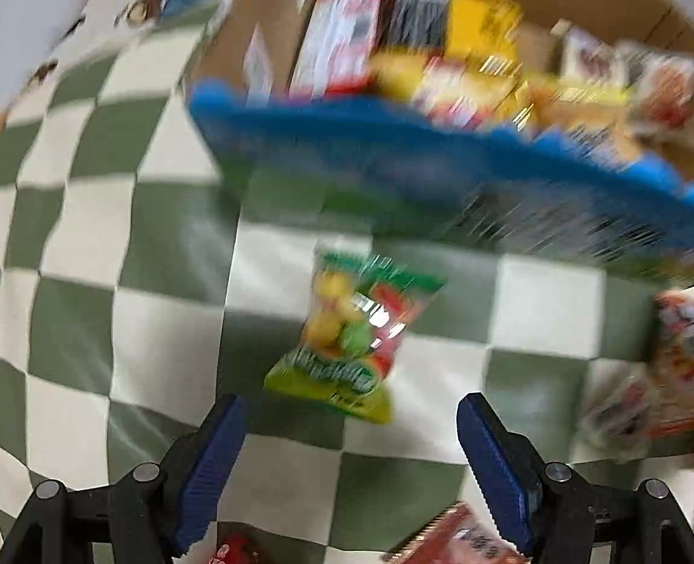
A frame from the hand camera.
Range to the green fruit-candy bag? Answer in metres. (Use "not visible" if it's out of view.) 0.210 metres
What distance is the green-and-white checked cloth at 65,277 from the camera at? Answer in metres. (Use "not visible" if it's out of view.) 0.217 metres
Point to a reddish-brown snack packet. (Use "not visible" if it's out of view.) 459,557
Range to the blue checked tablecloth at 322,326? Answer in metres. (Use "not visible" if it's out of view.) not visible
